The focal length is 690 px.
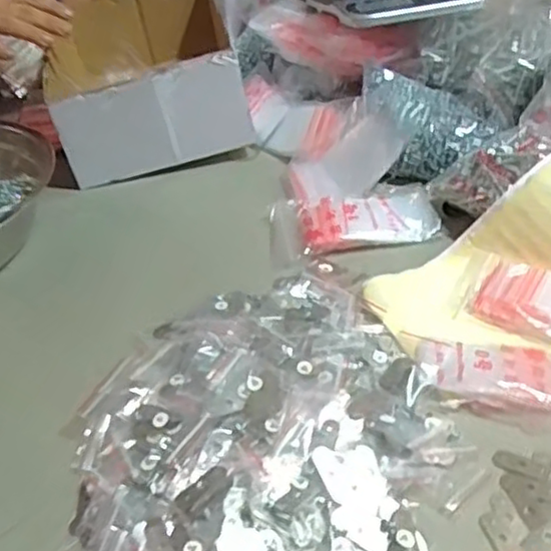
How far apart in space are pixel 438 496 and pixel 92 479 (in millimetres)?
206

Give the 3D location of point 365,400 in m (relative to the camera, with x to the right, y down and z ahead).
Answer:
(0.057, 0.080, 0.454)

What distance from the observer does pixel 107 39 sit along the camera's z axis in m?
0.87

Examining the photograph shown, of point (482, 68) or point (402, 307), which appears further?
point (482, 68)

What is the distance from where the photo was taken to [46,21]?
0.67 metres

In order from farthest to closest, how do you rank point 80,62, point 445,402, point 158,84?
point 80,62 > point 158,84 > point 445,402

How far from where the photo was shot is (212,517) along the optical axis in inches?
15.54

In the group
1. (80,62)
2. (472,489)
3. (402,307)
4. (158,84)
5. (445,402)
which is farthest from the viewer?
(80,62)

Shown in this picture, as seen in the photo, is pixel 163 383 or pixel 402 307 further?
pixel 402 307

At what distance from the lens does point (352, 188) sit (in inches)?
24.28

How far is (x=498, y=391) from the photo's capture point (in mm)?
451

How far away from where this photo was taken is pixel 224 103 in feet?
2.19

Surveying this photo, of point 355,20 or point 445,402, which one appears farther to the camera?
point 355,20

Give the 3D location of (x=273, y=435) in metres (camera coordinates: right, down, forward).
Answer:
(-0.001, 0.097, 0.427)

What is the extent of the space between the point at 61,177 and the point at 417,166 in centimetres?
34.0

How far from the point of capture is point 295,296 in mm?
525

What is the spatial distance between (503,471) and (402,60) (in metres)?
0.41

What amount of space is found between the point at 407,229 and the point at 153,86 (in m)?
0.27

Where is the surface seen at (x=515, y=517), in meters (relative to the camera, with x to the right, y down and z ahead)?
(0.134, 0.136, 0.401)

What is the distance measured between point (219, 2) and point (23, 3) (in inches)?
11.84

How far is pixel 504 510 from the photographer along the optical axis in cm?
40.5

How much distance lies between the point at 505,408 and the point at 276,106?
16.21 inches

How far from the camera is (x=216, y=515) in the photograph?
39.5 cm
